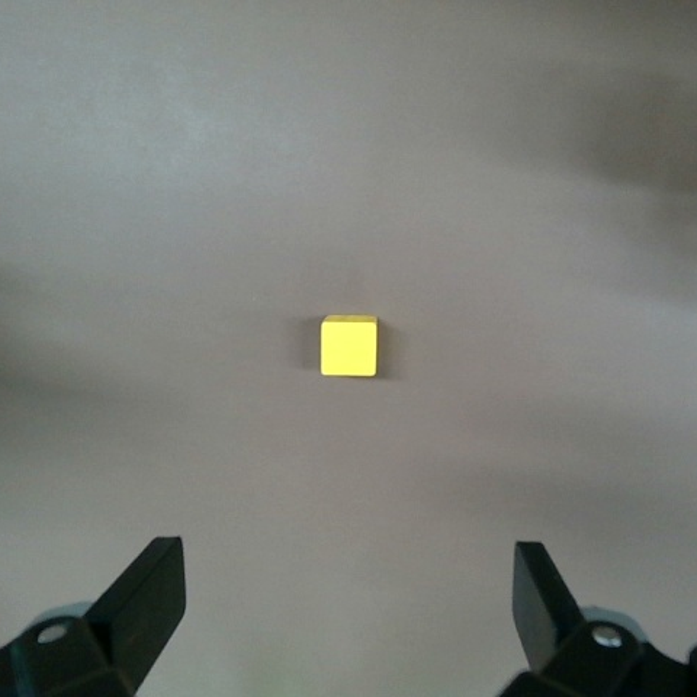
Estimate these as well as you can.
How far should the jaws open to grab the small bright yellow cube block? Give it in mm. Just the number.

50

Along the viewing direction, how far away is the small bright yellow cube block? Give it in mm. Just the number.

505

